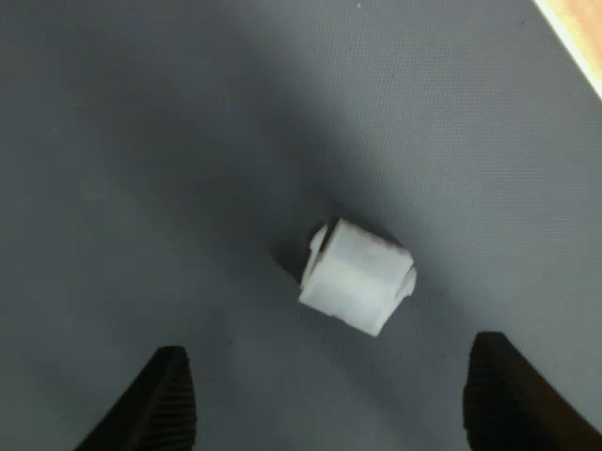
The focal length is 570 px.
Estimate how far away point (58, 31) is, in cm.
15.2
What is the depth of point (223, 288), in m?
0.169
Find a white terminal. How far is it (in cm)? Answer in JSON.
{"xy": [356, 281], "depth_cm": 15.4}
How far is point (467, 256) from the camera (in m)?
0.163
